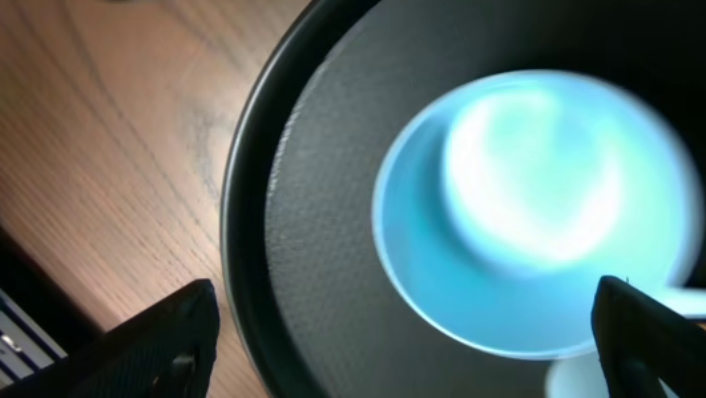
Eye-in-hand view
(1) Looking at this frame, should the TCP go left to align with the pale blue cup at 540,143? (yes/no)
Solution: No
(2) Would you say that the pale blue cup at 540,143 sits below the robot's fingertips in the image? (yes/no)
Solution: No.
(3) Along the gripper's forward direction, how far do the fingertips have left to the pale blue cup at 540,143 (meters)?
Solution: 0.118 meters in the pointing direction.
